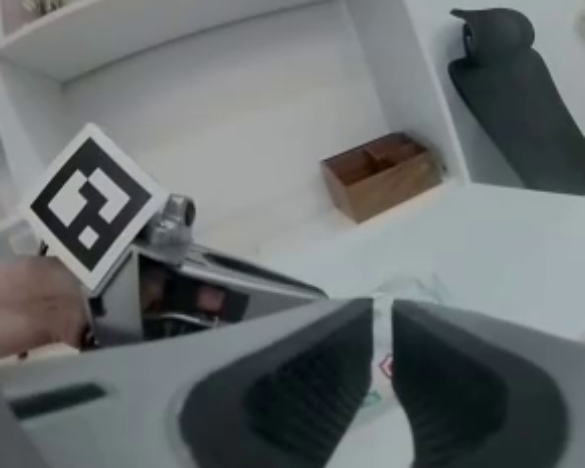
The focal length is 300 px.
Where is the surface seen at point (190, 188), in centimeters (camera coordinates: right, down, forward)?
(-22.2, -9.1, 67.7)

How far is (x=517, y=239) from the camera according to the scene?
294 mm

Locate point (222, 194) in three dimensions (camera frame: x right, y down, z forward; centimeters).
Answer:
(-15.3, -8.2, 68.7)

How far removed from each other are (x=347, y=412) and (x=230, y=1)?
654mm

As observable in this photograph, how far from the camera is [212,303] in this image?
18.7 cm

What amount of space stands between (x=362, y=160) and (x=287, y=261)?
260 millimetres

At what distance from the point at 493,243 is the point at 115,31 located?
69.6 cm

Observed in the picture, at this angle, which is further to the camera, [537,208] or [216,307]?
[537,208]

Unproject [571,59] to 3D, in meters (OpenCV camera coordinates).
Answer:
(1.067, -0.642, 0.719)

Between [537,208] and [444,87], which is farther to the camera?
[444,87]

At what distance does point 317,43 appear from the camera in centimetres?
62.6

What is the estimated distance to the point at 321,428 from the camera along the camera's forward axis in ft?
0.318

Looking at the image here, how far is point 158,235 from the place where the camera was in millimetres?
179

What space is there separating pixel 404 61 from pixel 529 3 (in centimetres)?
77.1

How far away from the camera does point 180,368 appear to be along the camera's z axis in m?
0.076

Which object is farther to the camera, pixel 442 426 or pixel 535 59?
pixel 535 59

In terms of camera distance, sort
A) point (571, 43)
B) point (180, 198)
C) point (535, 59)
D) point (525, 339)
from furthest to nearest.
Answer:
point (571, 43), point (535, 59), point (180, 198), point (525, 339)

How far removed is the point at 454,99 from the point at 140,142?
790 mm

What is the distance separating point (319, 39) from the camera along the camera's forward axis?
2.044 ft

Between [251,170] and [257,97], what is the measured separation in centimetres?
16.1

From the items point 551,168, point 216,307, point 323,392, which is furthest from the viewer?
point 551,168

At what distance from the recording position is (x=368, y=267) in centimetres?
42.0

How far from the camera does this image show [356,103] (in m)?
0.671
